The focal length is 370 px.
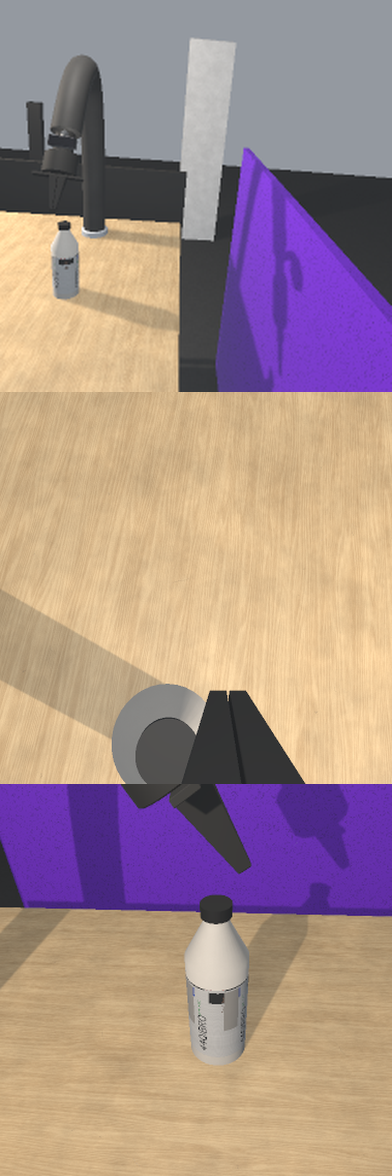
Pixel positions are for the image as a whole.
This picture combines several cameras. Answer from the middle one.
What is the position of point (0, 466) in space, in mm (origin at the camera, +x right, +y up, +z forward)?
(-222, 138, 418)

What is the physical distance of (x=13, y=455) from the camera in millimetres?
423

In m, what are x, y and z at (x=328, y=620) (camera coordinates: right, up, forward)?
(0.142, -0.035, 0.405)

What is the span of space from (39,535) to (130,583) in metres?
0.113

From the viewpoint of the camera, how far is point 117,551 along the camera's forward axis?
403mm

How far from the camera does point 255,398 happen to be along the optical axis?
1.572ft

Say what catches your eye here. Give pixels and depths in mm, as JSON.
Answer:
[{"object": "bottle", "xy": [157, 741], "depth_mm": 176}]

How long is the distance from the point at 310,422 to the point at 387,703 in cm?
34.8

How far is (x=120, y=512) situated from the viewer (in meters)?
0.416

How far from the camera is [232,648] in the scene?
387 mm

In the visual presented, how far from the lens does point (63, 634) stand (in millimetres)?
374

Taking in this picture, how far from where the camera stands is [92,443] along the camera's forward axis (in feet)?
1.435

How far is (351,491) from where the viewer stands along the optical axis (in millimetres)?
453
